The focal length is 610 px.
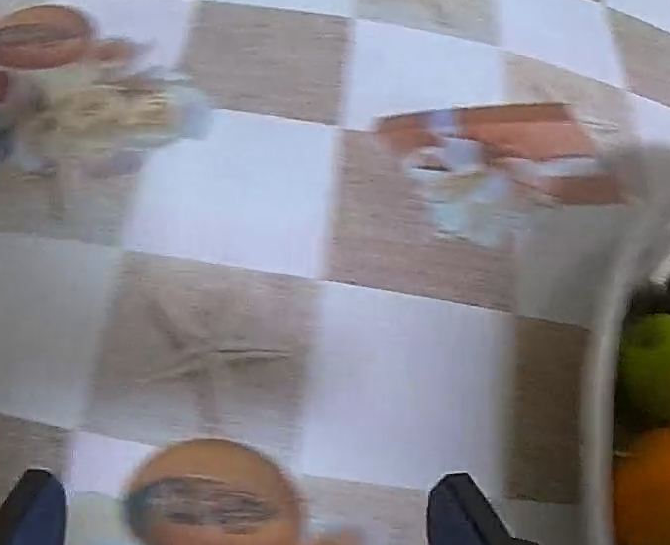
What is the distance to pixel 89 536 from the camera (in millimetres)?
153

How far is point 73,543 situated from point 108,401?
45mm

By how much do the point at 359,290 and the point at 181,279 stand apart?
0.057m

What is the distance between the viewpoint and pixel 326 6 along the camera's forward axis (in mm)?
249

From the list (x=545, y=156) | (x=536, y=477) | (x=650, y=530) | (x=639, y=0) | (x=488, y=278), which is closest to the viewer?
(x=650, y=530)

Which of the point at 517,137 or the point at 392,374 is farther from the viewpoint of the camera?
the point at 517,137

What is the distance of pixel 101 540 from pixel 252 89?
0.168 meters

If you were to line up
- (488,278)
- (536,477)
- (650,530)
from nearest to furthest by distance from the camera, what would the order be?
(650,530), (536,477), (488,278)

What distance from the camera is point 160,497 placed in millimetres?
162

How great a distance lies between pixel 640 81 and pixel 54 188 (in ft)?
0.876

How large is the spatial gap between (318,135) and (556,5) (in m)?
0.158

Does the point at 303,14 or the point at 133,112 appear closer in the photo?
the point at 133,112

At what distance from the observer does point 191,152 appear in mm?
210

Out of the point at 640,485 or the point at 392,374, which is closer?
the point at 640,485

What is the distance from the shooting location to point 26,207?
0.193 m

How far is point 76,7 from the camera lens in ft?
0.768

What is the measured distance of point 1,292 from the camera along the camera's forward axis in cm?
18.0

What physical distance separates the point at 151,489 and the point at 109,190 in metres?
0.103

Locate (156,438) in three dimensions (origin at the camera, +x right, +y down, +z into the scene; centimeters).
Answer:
(-5.2, 4.9, 16.9)

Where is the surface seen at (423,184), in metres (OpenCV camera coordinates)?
(0.032, -0.032, 0.217)

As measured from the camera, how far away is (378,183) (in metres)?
0.215

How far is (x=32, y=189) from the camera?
0.644ft

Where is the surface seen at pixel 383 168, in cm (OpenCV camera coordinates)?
(1.8, -3.7, 21.8)
